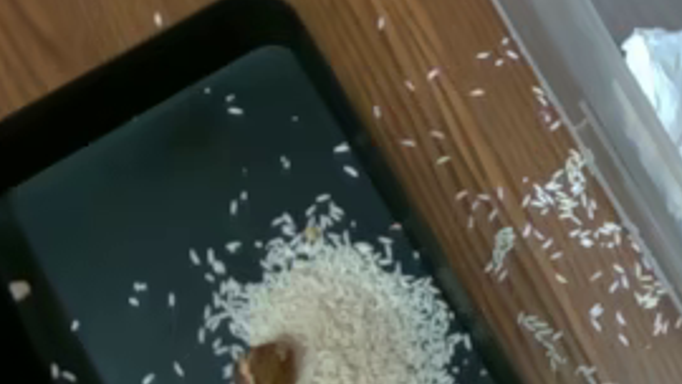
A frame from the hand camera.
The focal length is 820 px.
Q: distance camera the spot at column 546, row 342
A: About 36.1 cm
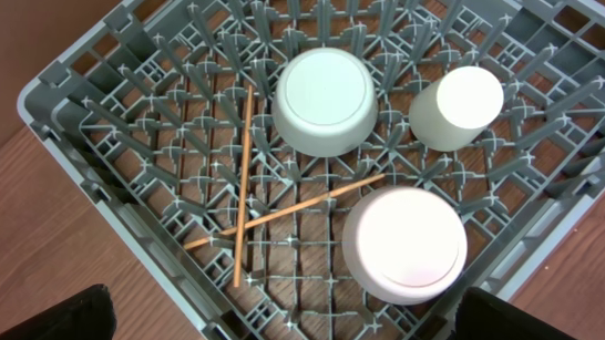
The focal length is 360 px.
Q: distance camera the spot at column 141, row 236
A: About 34.5 cm
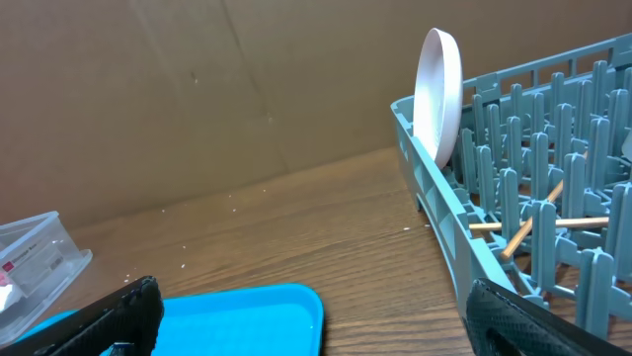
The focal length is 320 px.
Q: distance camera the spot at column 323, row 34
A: About 52.9 cm
